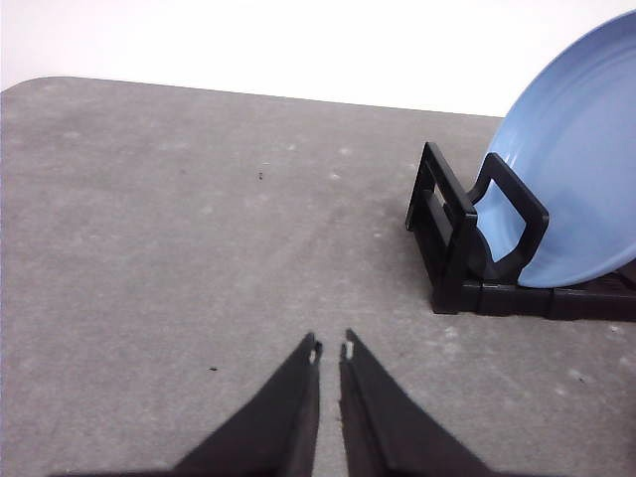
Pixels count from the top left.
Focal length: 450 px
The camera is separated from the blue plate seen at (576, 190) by 0.332 metres.
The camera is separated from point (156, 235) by 0.356 metres.
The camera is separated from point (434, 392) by 0.257 metres.
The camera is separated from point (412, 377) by 0.264 metres.
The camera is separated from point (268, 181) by 0.457 metres.
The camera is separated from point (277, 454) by 0.072 metres.
